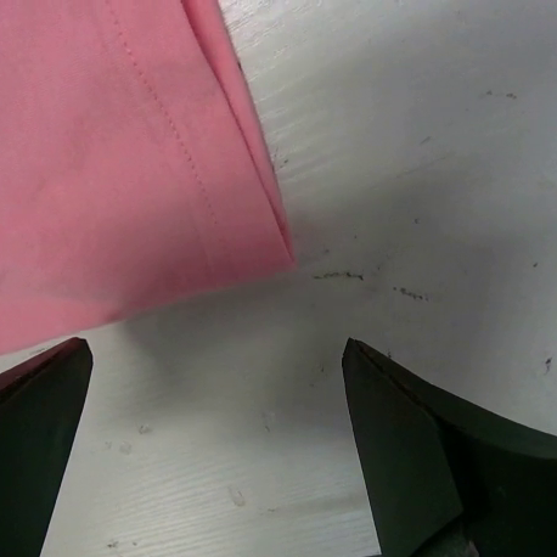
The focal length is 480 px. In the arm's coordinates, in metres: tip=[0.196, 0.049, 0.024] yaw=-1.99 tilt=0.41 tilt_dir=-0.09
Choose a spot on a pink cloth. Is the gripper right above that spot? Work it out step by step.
Pink cloth: at (58, 167)
Going straight down, the gripper lands at: (224, 325)
Gap right in the image ≈ -0.050 m
Gap up in the image ≈ 0.052 m
Image right, in the arm's axes = (cos(yaw), sin(yaw)) = (cos(-1.99), sin(-1.99)) = (-0.407, -0.913)
Image up, in the arm's axes = (-sin(yaw), cos(yaw)) = (0.913, -0.407)
Move = gap right × image right + gap up × image up = -0.050 × (-0.407, -0.913) + 0.052 × (0.913, -0.407) = (0.068, 0.024) m
Target = tip + move = (0.196, 0.049) + (0.068, 0.024) = (0.264, 0.073) m
Distance to move = √(0.068² + 0.024²) = 0.072 m
Lined up (within 0.02 m)? 0.072 ≥ 0.02, so no
